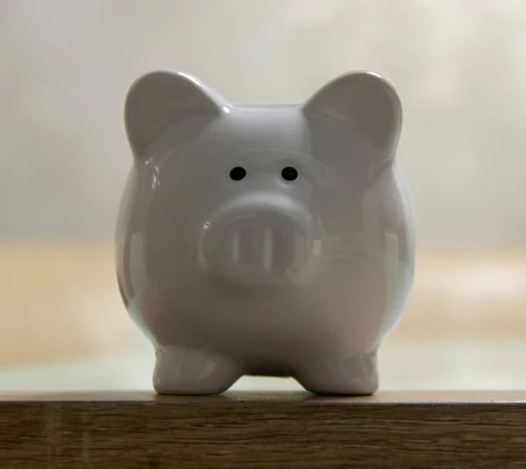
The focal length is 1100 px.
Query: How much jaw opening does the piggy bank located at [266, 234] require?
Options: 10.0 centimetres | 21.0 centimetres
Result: 10.0 centimetres
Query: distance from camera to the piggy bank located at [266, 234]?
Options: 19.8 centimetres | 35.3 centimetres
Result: 35.3 centimetres
